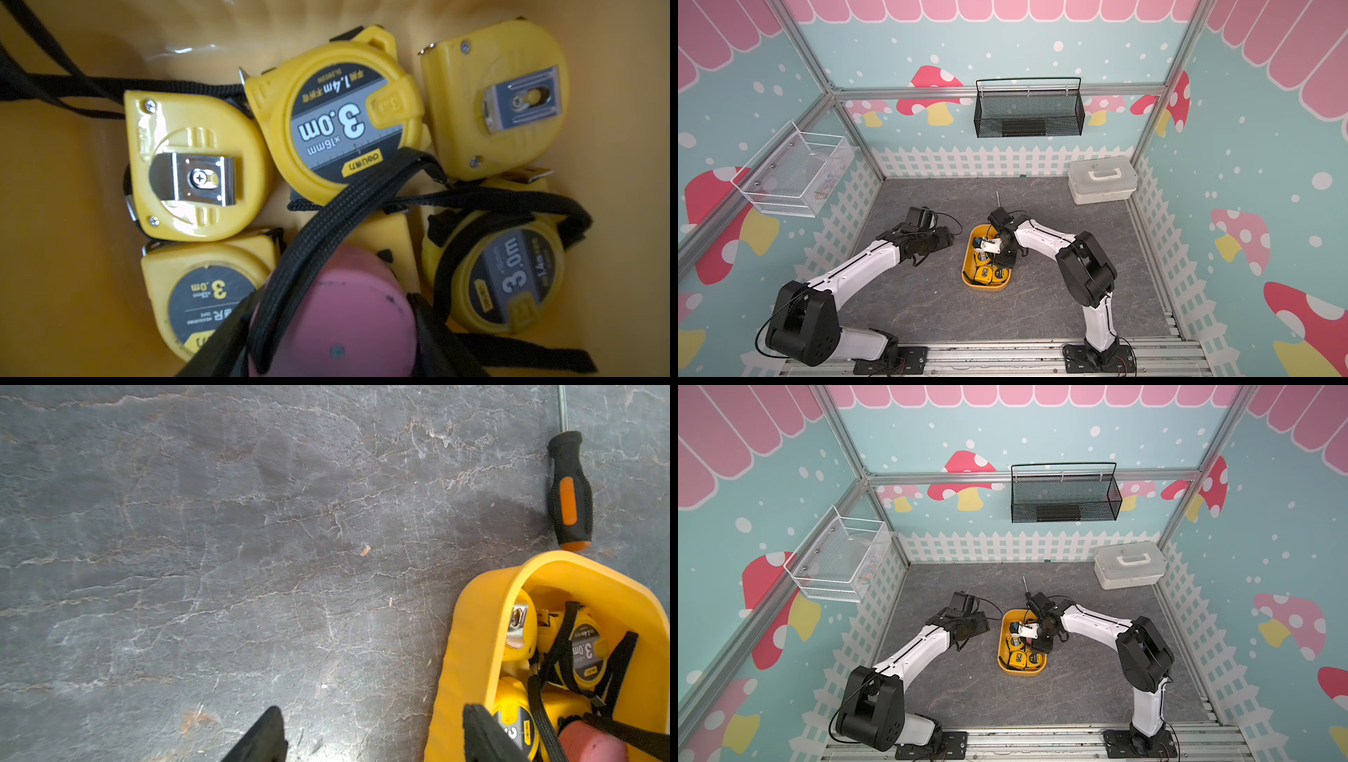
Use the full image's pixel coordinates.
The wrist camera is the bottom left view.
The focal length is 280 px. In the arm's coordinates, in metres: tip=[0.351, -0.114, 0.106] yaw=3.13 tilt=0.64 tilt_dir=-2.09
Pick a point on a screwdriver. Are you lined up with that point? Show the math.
Screwdriver: at (568, 491)
Going straight down, the gripper lands at: (323, 661)
Error right in the image ≈ 0.199 m
Error up in the image ≈ 0.120 m
Image right, in the arm's axes = (cos(yaw), sin(yaw)) = (cos(3.13), sin(3.13)) = (-1.000, 0.012)
Image up, in the arm's axes = (-sin(yaw), cos(yaw)) = (-0.012, -1.000)
Move = error right × image right + error up × image up = 0.199 × (-1.000, 0.012) + 0.120 × (-0.012, -1.000) = (-0.200, -0.118) m
Goal = tip + move = (0.351, -0.114) + (-0.200, -0.118) = (0.151, -0.232) m
Distance to move = √((-0.200)² + (-0.118)²) = 0.232 m
Lined up (within 0.02 m)? 0.232 ≥ 0.02, so no
